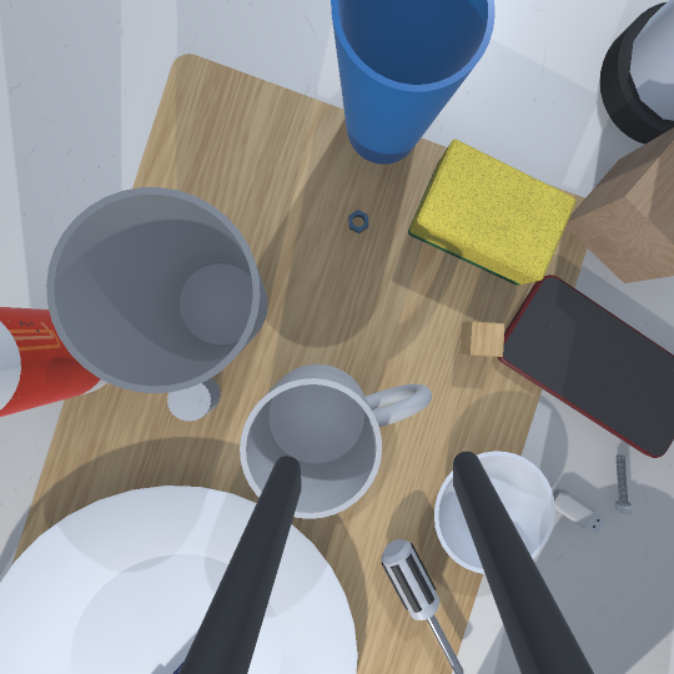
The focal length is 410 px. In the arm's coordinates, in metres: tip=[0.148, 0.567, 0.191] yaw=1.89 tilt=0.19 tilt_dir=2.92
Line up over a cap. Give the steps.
Cap: at (194, 401)
Spot straight below the gripper: (348, 382)
Gap right in the image ≈ -0.097 m
Gap up in the image ≈ -0.006 m
Image right, in the arm's axes = (cos(yaw), sin(yaw)) = (cos(1.89), sin(1.89)) = (-0.314, 0.949)
Image up, in the arm's axes = (-sin(yaw), cos(yaw)) = (-0.949, -0.314)
Move = gap right * image right + gap up * image up = -0.097 * (-0.314, 0.949) + (-0.006) * (-0.949, -0.314) = (0.036, -0.090) m
Goal = tip + move = (0.148, 0.567) + (0.036, -0.090) = (0.184, 0.477) m
Length of the move = sqrt(0.036^2 + (-0.090)^2) = 0.097 m
Lined up before the move (within 0.02 m)? 0.097 >= 0.02, so no
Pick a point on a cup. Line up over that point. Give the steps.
Cup: at (154, 290)
Spot straight below the gripper: (348, 382)
Gap right in the image ≈ -0.112 m
Gap up in the image ≈ 0.061 m
Image right, in the arm's axes = (cos(yaw), sin(yaw)) = (cos(1.89), sin(1.89)) = (-0.314, 0.949)
Image up, in the arm's axes = (-sin(yaw), cos(yaw)) = (-0.949, -0.314)
Move = gap right * image right + gap up * image up = -0.112 * (-0.314, 0.949) + 0.061 * (-0.949, -0.314) = (-0.023, -0.125) m
Goal = tip + move = (0.148, 0.567) + (-0.023, -0.125) = (0.125, 0.442) m
Length of the move = sqrt((-0.023)^2 + (-0.125)^2) = 0.127 m
Lined up before the move (within 0.02 m)? 0.127 >= 0.02, so no
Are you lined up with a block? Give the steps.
Block: at (482, 338)
Spot straight below the gripper: (348, 382)
Gap right in the image ≈ 0.088 m
Gap up in the image ≈ 0.027 m
Image right, in the arm's axes = (cos(yaw), sin(yaw)) = (cos(1.89), sin(1.89)) = (-0.314, 0.949)
Image up, in the arm's axes = (-sin(yaw), cos(yaw)) = (-0.949, -0.314)
Move = gap right * image right + gap up * image up = 0.088 * (-0.314, 0.949) + 0.027 * (-0.949, -0.314) = (-0.053, 0.075) m
Goal = tip + move = (0.148, 0.567) + (-0.053, 0.075) = (0.095, 0.642) m
Length of the move = sqrt((-0.053)^2 + 0.075^2) = 0.092 m
Lined up (within 0.02 m)? 0.092 >= 0.02, so no
